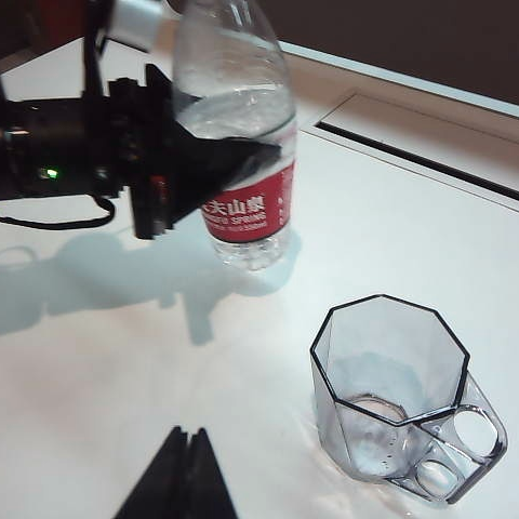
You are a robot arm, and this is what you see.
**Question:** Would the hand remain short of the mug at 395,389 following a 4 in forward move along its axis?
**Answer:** yep

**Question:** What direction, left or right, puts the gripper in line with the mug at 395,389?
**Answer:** right

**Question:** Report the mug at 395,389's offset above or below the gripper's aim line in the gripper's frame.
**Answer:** 7.0 in down

